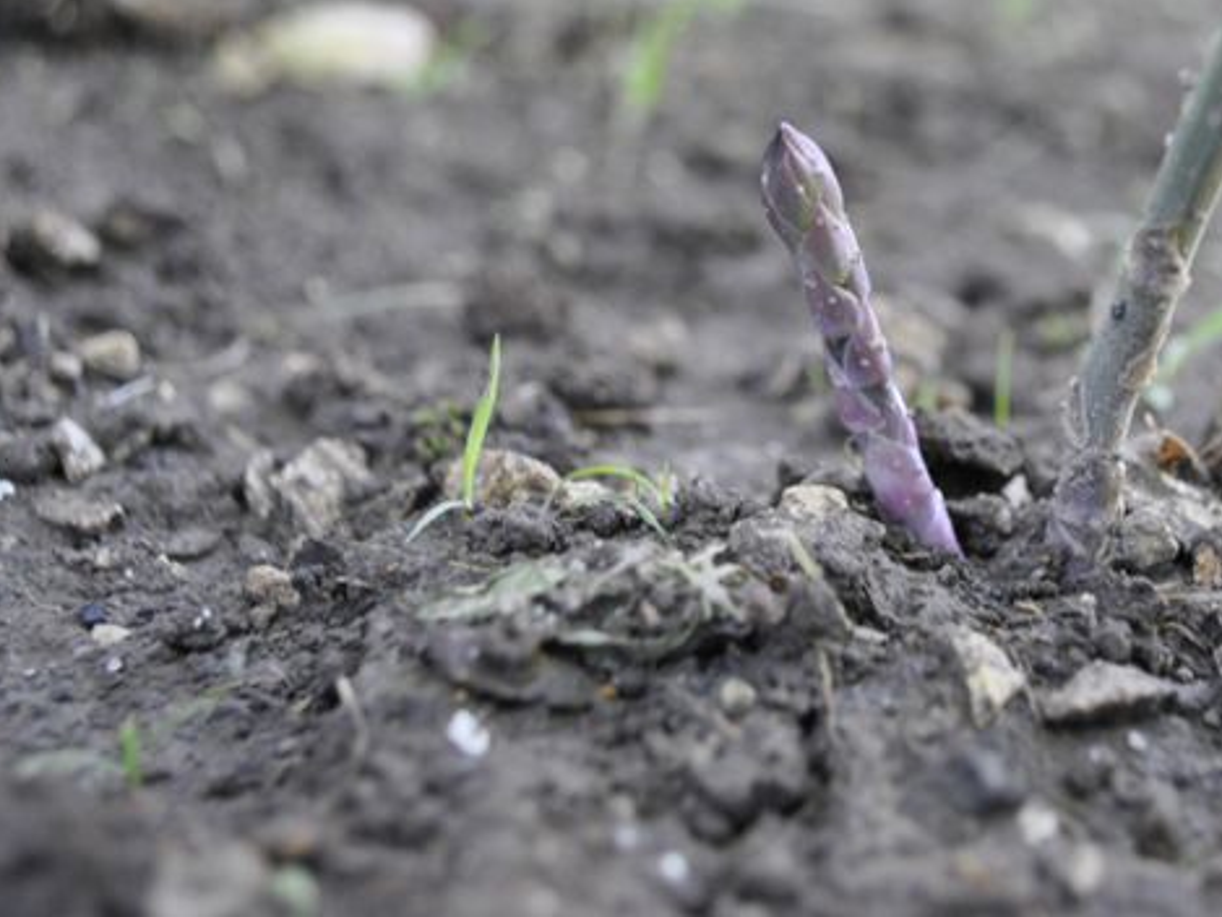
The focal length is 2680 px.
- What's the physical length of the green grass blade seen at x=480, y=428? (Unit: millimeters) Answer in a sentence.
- The actual length of the green grass blade seen at x=480, y=428 is close to 30 mm.
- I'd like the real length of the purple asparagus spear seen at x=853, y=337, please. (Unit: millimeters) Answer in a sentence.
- Tip to tip, the purple asparagus spear seen at x=853, y=337 measures about 75 mm.
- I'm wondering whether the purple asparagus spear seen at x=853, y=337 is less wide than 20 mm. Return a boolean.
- true
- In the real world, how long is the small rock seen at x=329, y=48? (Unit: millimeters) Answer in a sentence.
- The physical length of the small rock seen at x=329, y=48 comes to roughly 61 mm.
